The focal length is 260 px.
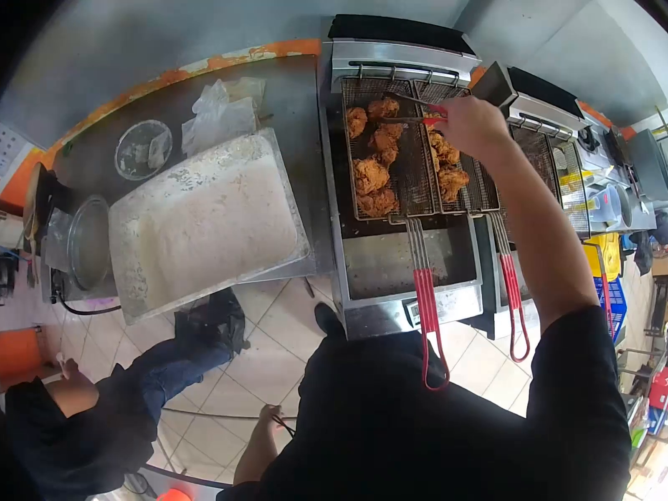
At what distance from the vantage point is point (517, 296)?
37.5 cm

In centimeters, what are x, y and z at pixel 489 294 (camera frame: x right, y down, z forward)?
(44.2, 12.2, 62.8)

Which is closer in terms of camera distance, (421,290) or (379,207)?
(421,290)

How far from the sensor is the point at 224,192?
672 mm

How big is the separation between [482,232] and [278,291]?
1136mm

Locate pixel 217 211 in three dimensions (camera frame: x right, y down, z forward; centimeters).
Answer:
(-33.6, -11.1, 67.7)

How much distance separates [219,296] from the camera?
1372 mm

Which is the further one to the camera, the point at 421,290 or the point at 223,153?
the point at 223,153

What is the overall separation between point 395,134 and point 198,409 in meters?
2.029

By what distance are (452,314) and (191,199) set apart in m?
0.807

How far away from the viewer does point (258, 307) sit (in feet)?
4.723

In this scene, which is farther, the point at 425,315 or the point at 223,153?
the point at 223,153

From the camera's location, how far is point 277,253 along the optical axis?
2.140 feet

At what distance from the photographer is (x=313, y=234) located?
687 mm

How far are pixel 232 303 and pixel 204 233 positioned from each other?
0.845 metres

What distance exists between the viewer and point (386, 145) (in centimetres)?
58.7

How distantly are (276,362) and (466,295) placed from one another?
120.7 centimetres

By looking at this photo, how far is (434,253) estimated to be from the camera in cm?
72.5

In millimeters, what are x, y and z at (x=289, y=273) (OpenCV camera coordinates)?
(-115, 58, 657)

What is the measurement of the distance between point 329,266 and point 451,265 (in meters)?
0.358

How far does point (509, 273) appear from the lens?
0.388m
